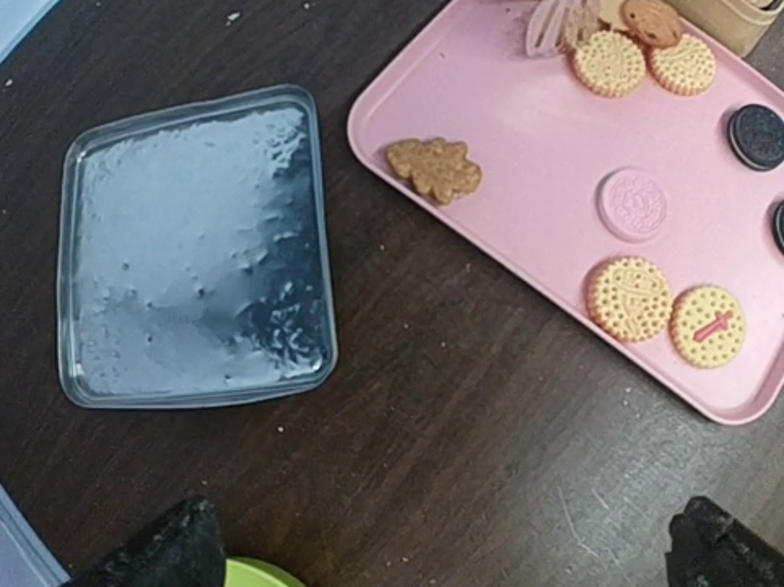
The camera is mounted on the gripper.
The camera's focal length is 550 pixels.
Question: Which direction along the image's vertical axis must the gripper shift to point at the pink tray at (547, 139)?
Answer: up

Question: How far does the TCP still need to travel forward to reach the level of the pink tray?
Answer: about 25.9 centimeters

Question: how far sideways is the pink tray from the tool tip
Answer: right by 6.1 centimeters

